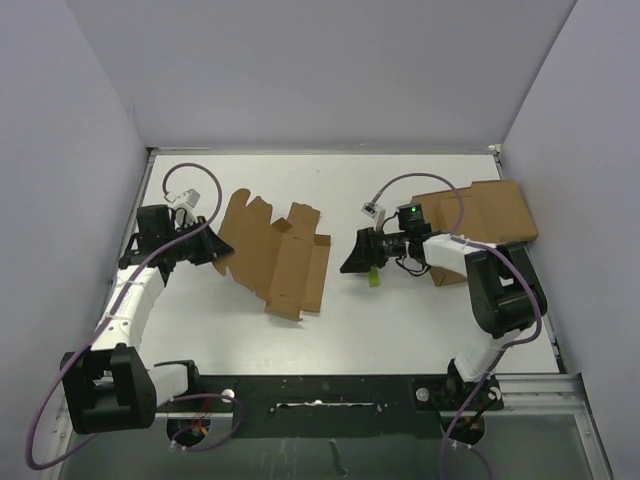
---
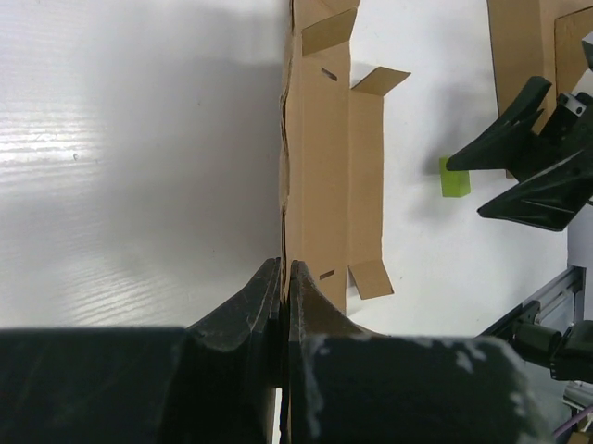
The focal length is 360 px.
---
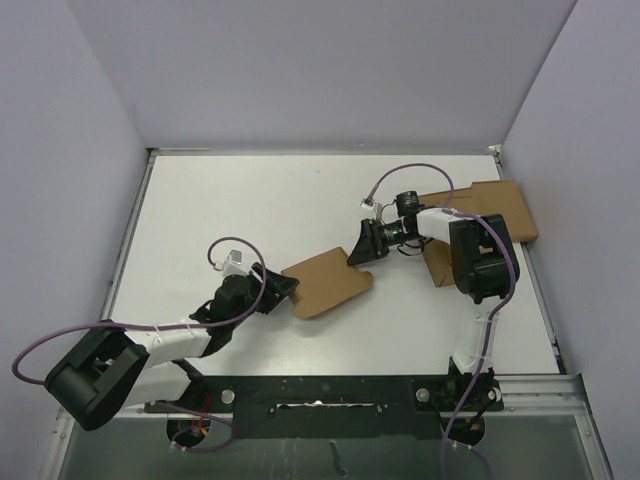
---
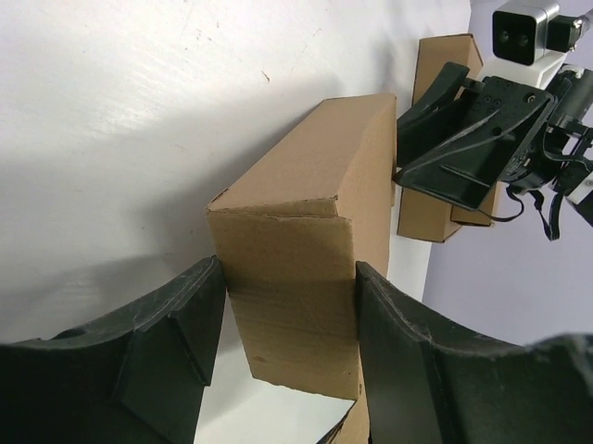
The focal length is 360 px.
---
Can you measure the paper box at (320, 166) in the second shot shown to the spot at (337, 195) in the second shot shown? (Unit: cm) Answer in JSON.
{"estimate_cm": 3.5}
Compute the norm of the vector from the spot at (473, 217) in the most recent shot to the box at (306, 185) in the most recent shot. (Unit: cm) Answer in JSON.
{"estimate_cm": 41.3}
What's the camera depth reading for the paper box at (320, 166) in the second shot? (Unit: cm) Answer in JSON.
{"estimate_cm": 32.7}
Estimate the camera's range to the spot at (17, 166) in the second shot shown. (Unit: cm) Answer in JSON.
{"estimate_cm": 20.8}
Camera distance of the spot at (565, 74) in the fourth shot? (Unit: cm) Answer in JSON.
{"estimate_cm": 31.8}
